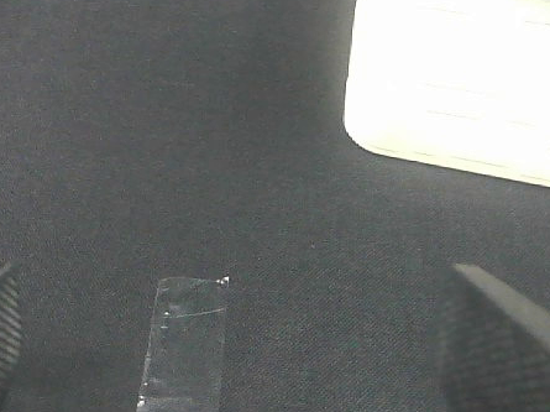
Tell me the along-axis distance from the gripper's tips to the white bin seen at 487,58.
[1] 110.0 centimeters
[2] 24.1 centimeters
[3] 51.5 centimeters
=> 2
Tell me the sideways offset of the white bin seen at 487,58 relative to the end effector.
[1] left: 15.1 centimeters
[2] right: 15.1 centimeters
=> 2
